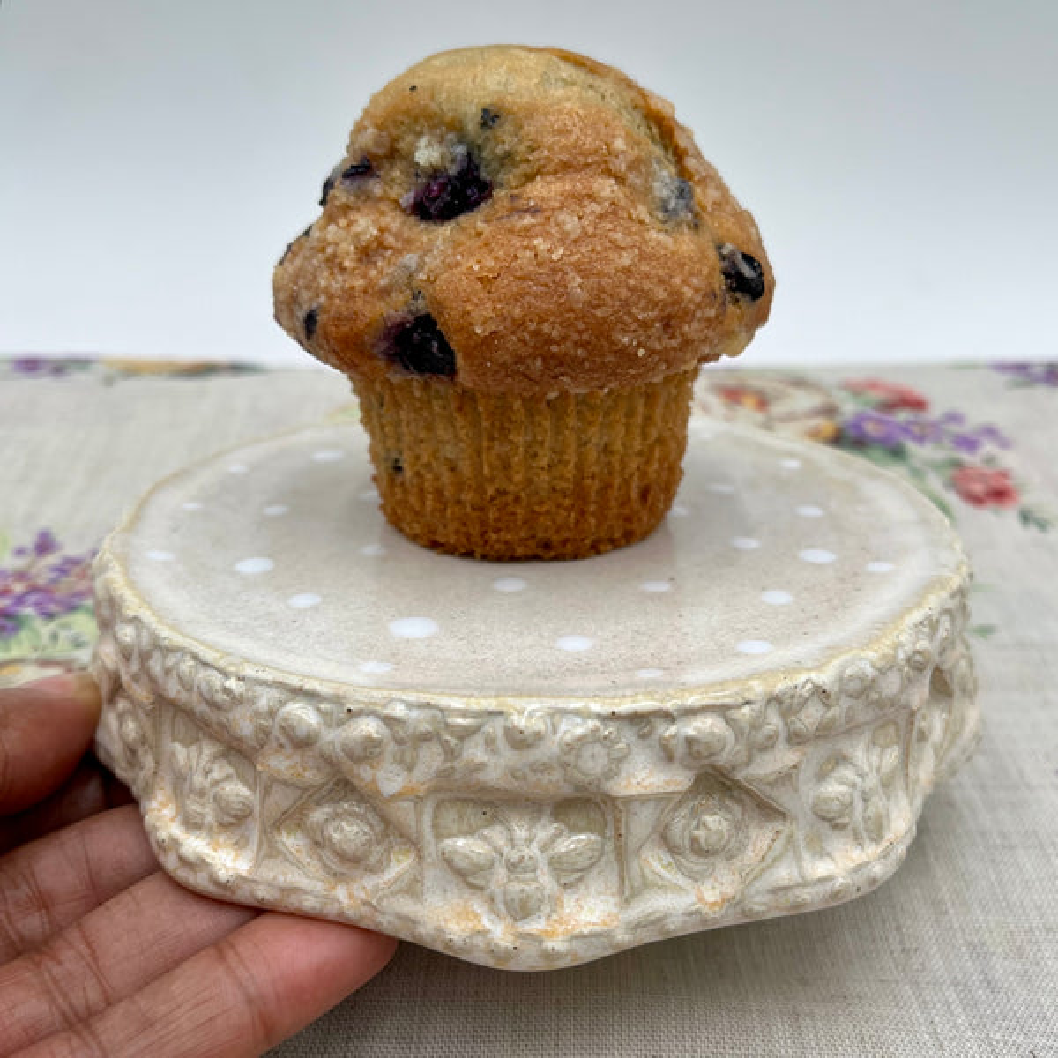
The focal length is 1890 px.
<question>How wide does the blueberry muffin measure? Roughly is fine.</question>
<answer>9 cm.</answer>
<question>what depth is the white pottery stand at column 531, row 700 at
Roughly is fine.</question>
<answer>30 cm.</answer>
<question>I wonder which is bigger, the muffin base at column 524, row 464 or the white pottery stand at column 531, row 700.</question>
<answer>The white pottery stand.</answer>
